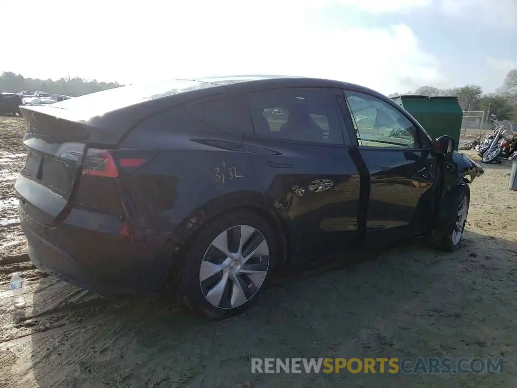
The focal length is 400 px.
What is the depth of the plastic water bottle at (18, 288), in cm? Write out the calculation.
Endpoints: (14, 272), (19, 308)
True span ≈ 28.6 cm
Span in the image = √((19 - 14)² + (308 - 272)²) = 36 px
Depth = focal length · true span / span in the image = 400 · 28.6 / 36 = 317.8 cm
